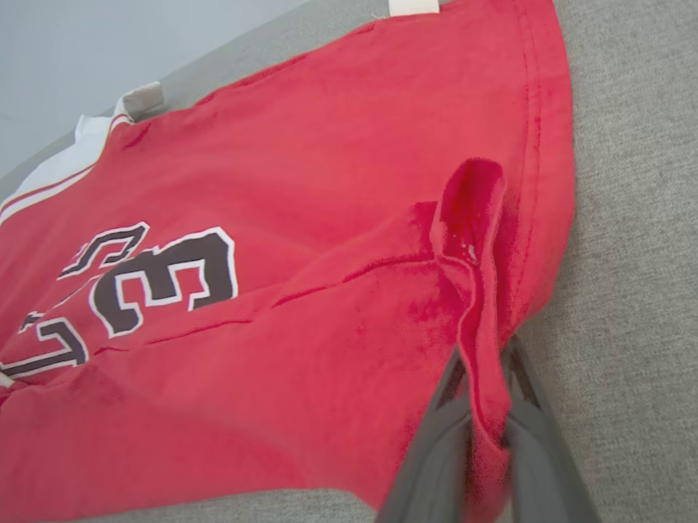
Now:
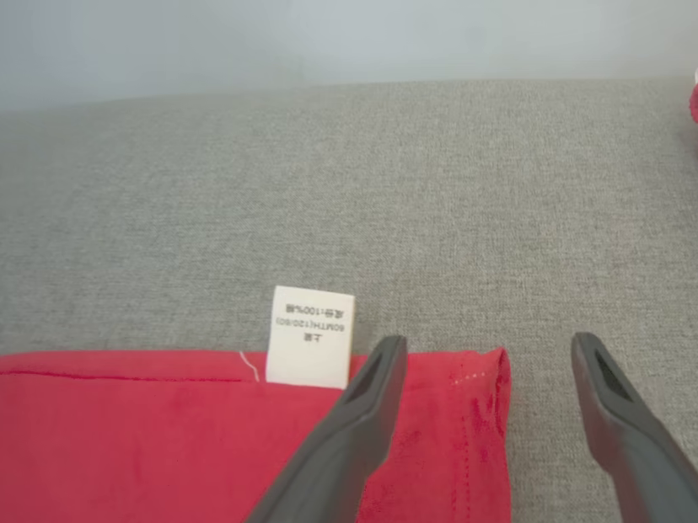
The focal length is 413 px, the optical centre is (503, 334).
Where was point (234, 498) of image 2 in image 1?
[380, 74]
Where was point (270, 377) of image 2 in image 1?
[388, 15]
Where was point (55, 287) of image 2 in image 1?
[246, 71]
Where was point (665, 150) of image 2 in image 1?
out of view
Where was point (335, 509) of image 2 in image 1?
on the gripper
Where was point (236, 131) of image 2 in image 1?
out of view
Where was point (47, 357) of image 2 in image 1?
[254, 78]
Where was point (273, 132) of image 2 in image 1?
out of view
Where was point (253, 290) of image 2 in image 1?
[366, 19]
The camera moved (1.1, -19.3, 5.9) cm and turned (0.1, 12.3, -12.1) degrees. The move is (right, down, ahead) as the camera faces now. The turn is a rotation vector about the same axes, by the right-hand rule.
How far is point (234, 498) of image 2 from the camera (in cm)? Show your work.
Same point in image 1: (380, 74)
Lens distortion: small
With the camera's turn undone = (380, 74) rotated by (-0.1, -12.3, 12.1) degrees = (341, 24)
Disparity in y = 24 − 498 = -474 px
Pixels from centre = 24 − 334 = -310 px
Depth = (focal length × move down − pixels from centre × move ahead) / disparity = (413 × (-19.3) − (-310) × 5.9) / (-474) = (-7970.9 − (-1829)) / (-474) = -6141.9 / (-474) = 13.0 cm
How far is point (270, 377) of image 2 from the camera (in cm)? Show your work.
Same point in image 1: (388, 15)
Lens distortion: small
With the camera's turn undone = (388, 15) rotated by (-0.1, -12.3, 12.1) degrees = (363, -34)
Disparity in y = -34 − 377 = -411 px
Pixels from centre = -34 − 334 = -368 px
Depth = (focal length × move down − pixels from centre × move ahead) / disparity = (413 × (-19.3) − (-368) × 5.9) / (-411) = (-7970.9 − (-2171.2)) / (-411) = -5799.7 / (-411) = 14.1 cm
